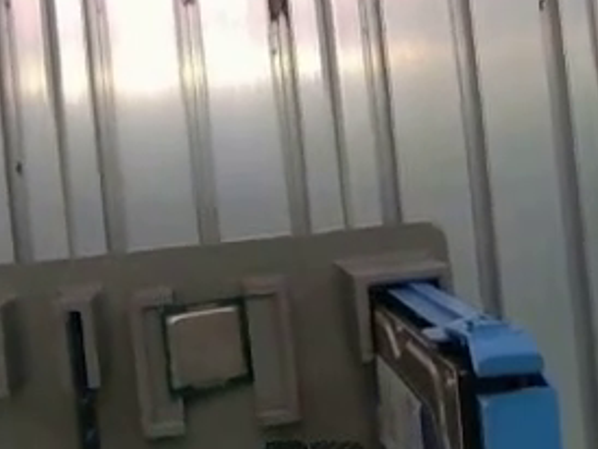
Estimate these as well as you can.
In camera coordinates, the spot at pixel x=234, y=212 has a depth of 0.375 m.
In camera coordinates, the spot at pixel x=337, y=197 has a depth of 0.379 m.
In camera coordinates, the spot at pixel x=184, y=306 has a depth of 0.358 m.
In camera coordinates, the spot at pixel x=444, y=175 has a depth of 0.383 m.
